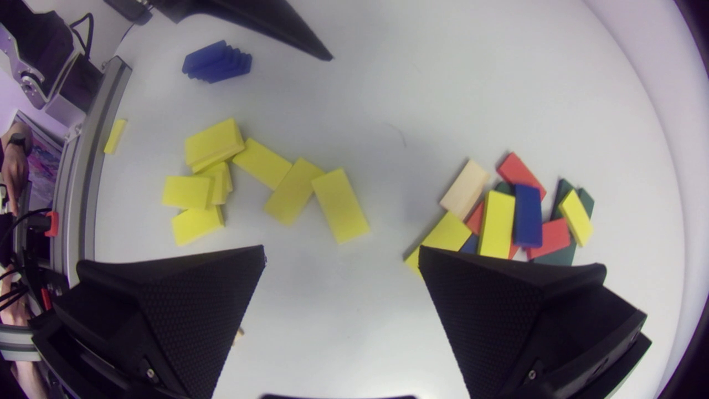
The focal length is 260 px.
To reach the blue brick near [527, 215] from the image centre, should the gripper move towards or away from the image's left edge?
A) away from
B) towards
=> A)
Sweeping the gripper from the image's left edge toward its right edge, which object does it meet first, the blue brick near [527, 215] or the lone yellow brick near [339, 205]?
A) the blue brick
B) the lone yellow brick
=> B)
